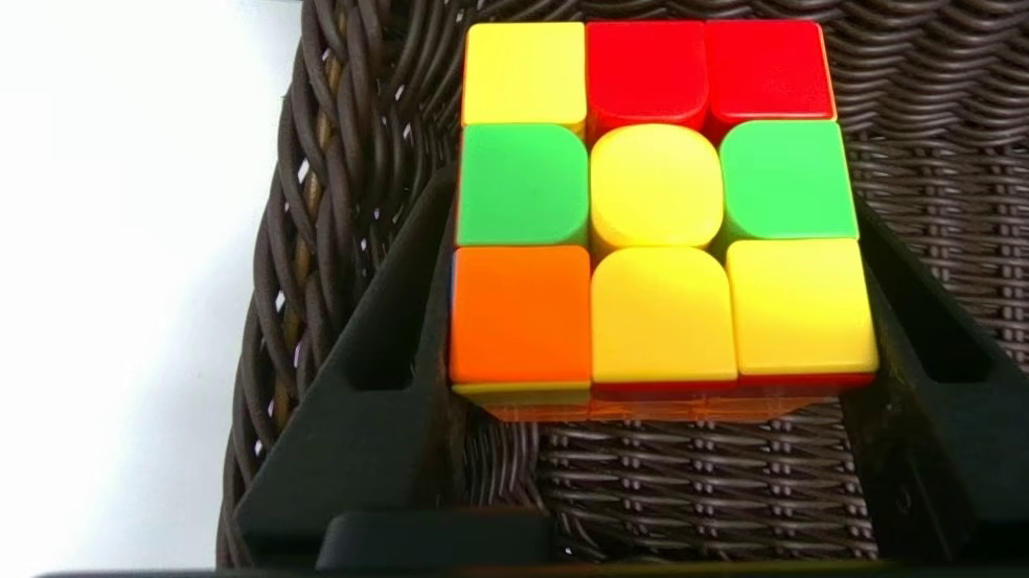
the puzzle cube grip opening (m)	0.019
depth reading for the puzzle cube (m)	0.098
